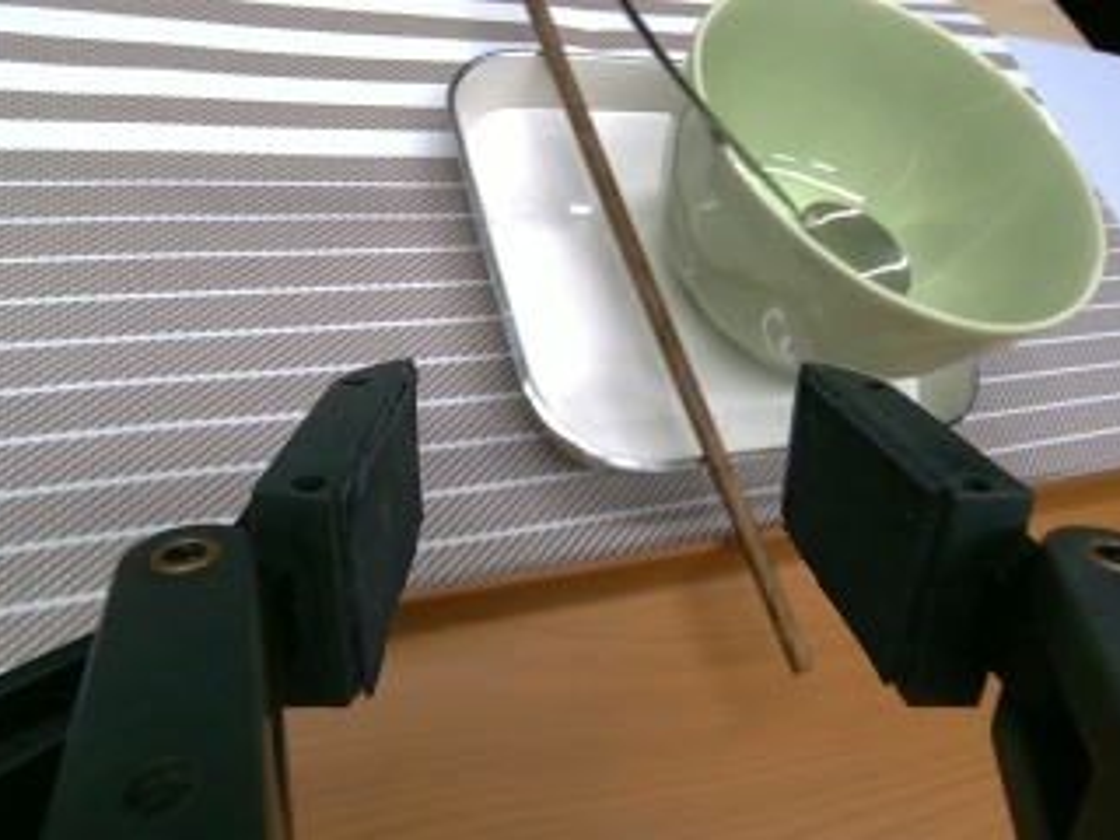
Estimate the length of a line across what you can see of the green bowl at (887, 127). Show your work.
Physical size ≈ 11.9 cm
Edges: (670, 189), (1090, 189)
Size in the image = 1090 - 670 = 420 px
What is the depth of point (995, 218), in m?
0.23
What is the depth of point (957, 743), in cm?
18.9
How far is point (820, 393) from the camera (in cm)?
10.0
